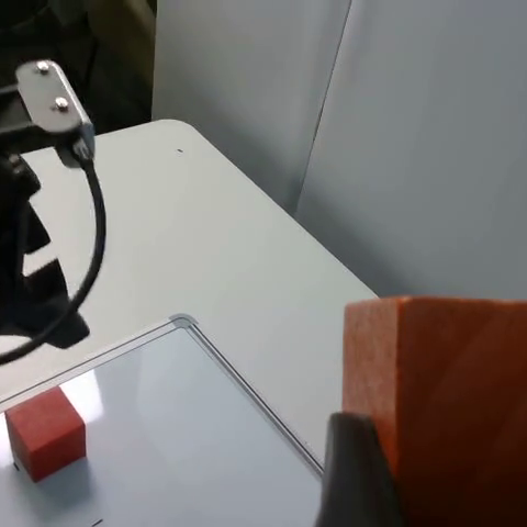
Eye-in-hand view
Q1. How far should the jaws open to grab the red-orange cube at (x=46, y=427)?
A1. Maybe 6.6 centimetres.

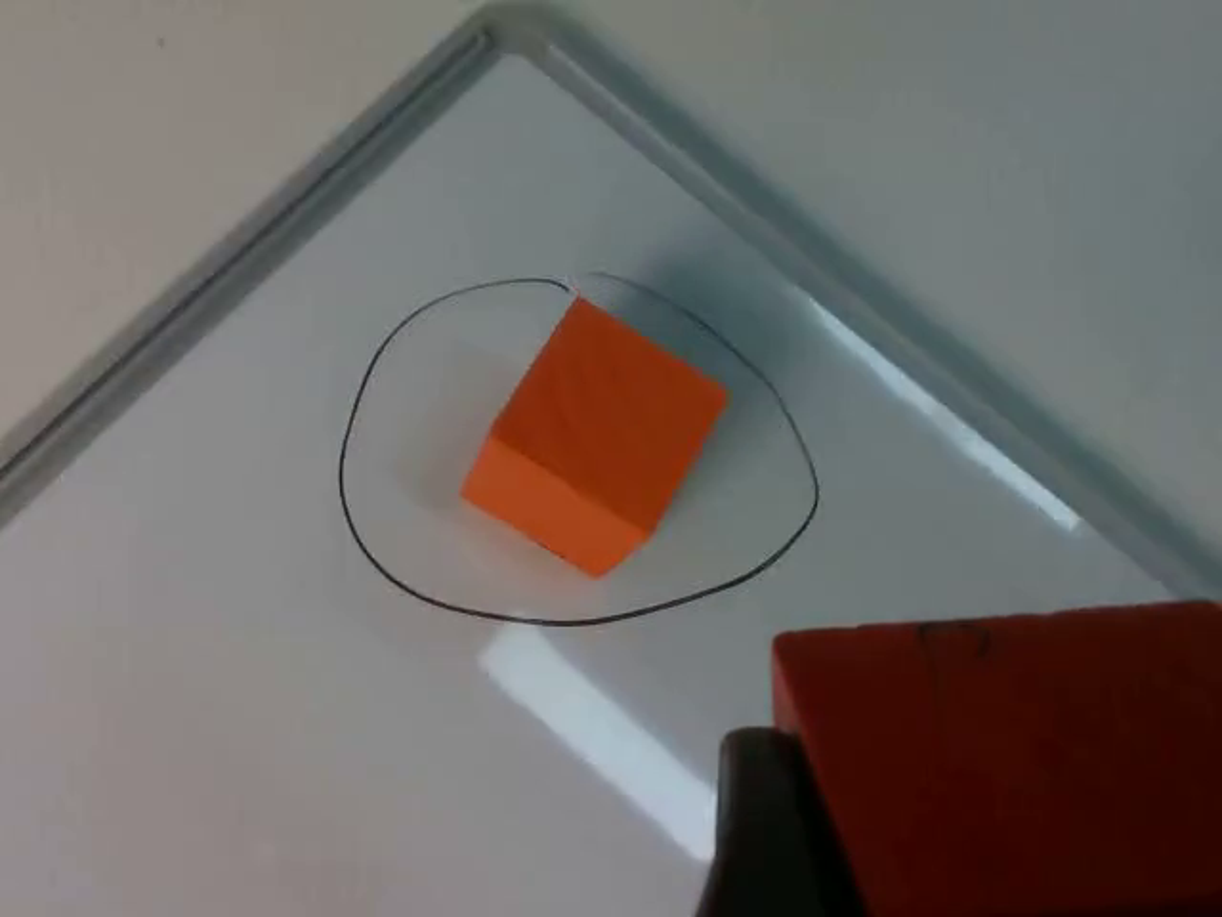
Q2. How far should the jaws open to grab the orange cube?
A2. Maybe 4.8 centimetres.

